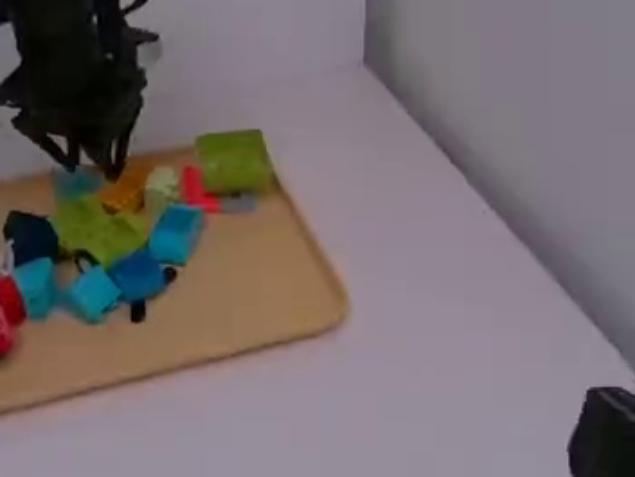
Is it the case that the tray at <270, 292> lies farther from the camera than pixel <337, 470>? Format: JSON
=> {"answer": true}
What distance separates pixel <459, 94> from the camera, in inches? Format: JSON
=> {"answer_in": 27.9}
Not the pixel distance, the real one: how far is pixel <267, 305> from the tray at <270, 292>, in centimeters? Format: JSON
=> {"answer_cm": 1.4}
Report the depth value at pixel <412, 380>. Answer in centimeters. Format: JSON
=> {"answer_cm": 50.4}
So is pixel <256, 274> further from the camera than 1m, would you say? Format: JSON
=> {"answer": false}
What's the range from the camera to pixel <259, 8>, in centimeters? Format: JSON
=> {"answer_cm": 77.4}
